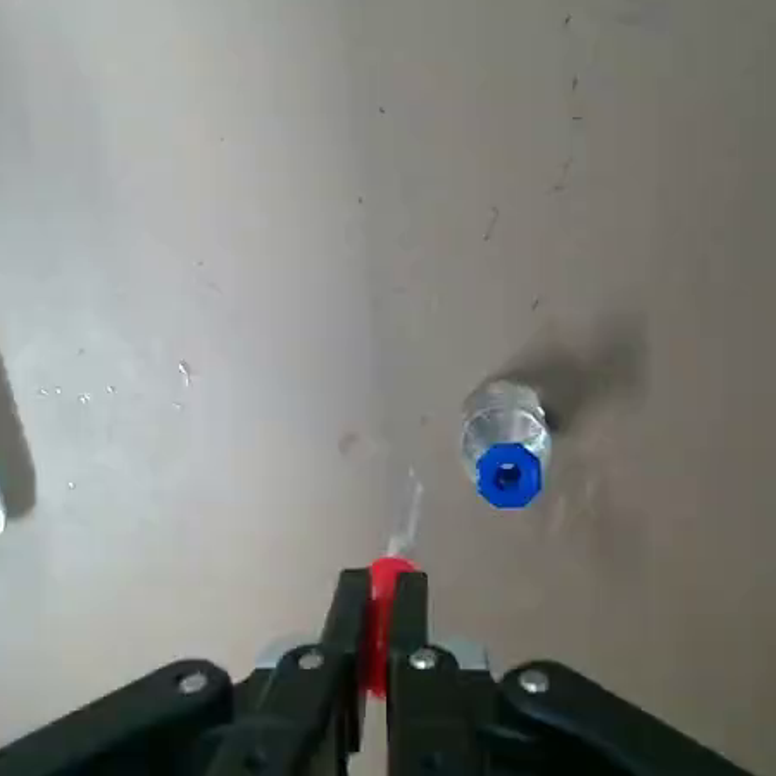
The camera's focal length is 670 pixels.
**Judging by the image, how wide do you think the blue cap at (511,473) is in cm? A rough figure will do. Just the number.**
3

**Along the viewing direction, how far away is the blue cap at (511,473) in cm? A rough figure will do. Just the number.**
37

